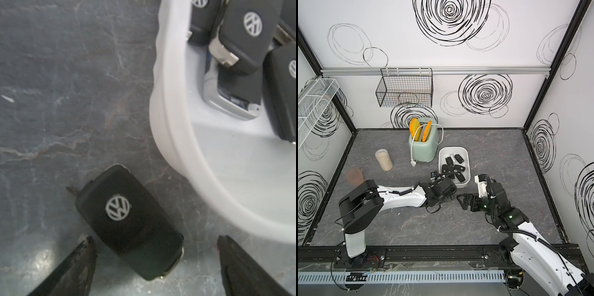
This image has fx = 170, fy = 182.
The arm's lateral step to align the jaws with the storage box near (167, 115) is 0.003 m to the right.
In the gripper's forward direction, the gap from the tips to the silver-edged key near (228, 102) measures 0.043 m.
The distance separating the car key near (126, 220) from the fingertips is 0.023 m.
The distance between the lens and the storage box near (167, 115) is 0.043 m.
